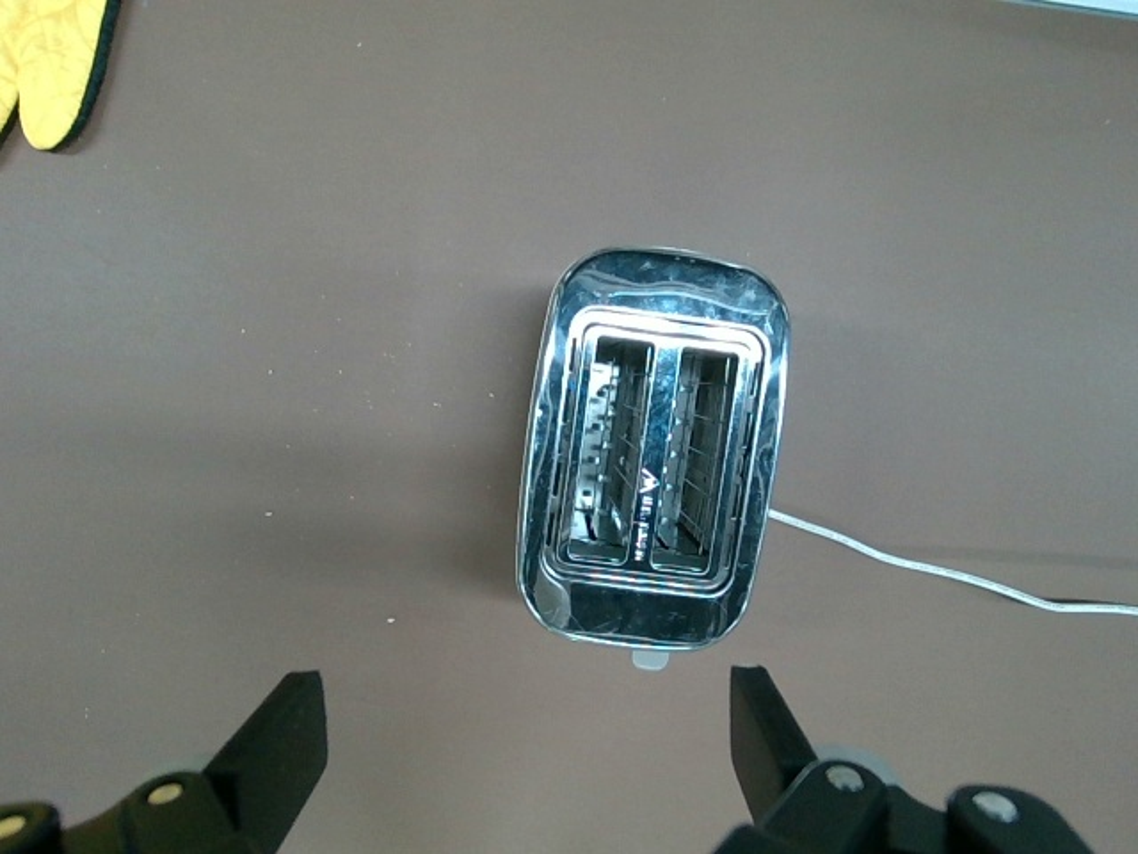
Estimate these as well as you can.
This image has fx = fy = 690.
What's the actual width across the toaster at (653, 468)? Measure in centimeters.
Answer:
roughly 15.3 cm
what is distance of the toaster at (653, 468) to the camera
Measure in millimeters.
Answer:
Approximately 420 mm.
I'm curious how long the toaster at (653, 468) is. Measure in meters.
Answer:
Probably 0.243 m.
